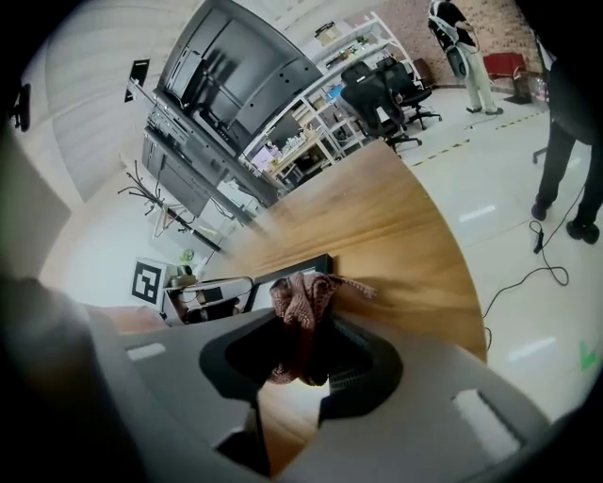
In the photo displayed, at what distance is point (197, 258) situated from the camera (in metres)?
1.136

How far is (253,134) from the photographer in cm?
47.7

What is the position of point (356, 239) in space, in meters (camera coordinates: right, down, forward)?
(0.066, -0.002, 0.168)

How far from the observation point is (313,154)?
9.620 ft

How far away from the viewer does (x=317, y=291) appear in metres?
0.091

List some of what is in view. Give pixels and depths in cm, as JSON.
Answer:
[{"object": "brownish cloth", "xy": [300, 303], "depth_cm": 8.6}]

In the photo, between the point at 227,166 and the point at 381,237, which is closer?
the point at 381,237

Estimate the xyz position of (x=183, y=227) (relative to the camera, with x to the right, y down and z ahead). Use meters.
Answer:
(-0.994, -0.107, 0.979)

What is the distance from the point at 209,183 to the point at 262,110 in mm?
408

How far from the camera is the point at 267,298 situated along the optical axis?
0.664 ft

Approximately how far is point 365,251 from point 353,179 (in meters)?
0.177

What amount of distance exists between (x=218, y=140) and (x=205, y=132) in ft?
0.265

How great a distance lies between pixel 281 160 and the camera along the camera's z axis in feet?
7.175

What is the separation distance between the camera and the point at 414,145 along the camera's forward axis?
1.317 m

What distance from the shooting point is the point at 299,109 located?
214.6 cm

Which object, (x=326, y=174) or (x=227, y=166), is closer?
(x=326, y=174)

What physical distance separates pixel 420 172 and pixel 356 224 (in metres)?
1.520

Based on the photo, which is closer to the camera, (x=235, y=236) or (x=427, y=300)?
(x=427, y=300)
